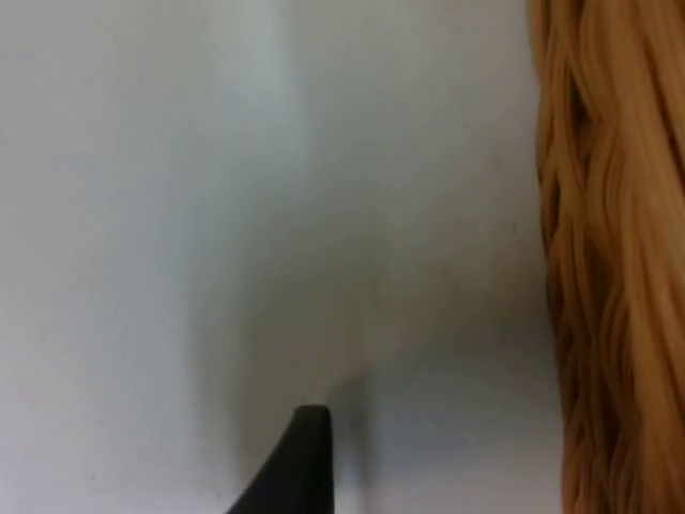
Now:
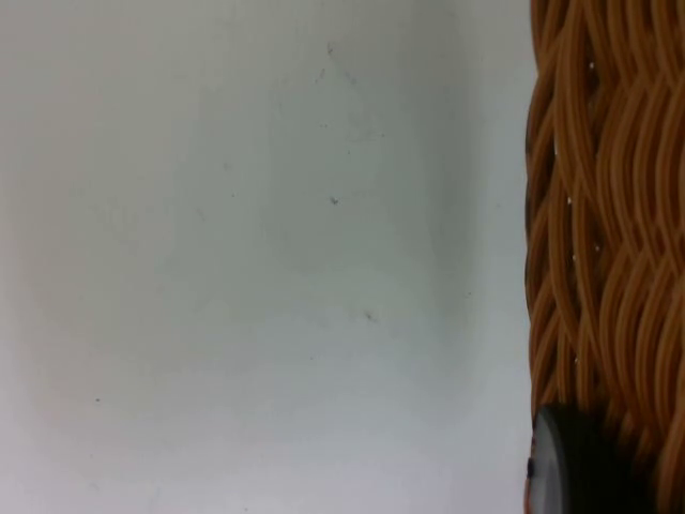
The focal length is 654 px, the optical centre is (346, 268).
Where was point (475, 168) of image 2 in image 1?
out of view
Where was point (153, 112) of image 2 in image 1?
[323, 43]
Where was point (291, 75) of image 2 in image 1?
out of view
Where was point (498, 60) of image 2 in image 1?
out of view
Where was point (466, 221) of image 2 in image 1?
out of view
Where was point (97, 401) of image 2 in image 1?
out of view
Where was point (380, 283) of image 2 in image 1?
out of view
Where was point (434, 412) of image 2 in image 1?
out of view
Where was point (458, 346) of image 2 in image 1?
out of view
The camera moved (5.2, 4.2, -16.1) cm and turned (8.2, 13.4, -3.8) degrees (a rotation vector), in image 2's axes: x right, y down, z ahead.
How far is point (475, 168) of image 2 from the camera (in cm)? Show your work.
Same point in image 1: out of view, so can't triangulate
Depth by eye ≈ 35.3 cm
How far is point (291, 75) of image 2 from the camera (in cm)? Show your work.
Same point in image 1: out of view, so can't triangulate
Depth by eye ≈ 30.4 cm
